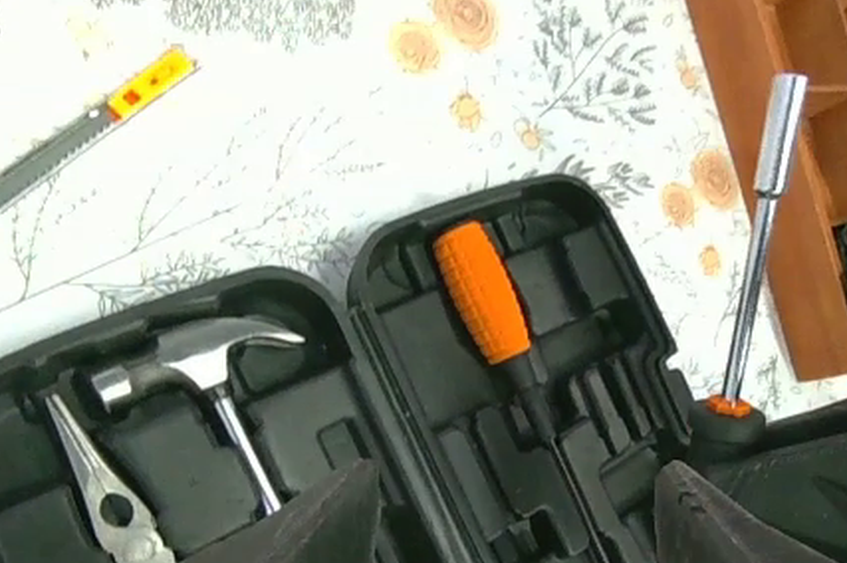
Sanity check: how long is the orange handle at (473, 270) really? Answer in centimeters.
The real-world length of the orange handle at (473, 270) comes to approximately 6 cm.

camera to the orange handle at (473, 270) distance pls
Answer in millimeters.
The estimated depth of the orange handle at (473, 270) from the camera is 337 mm.

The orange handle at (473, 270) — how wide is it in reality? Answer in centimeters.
To grasp the orange handle at (473, 270), the gripper must open about 3 cm.

